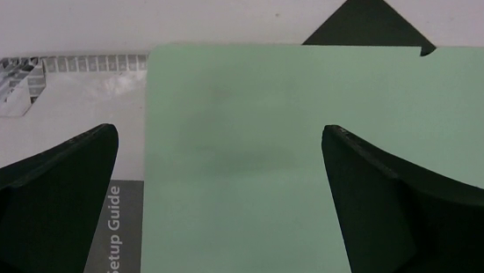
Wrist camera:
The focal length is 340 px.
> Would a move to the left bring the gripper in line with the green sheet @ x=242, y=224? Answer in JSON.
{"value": false}
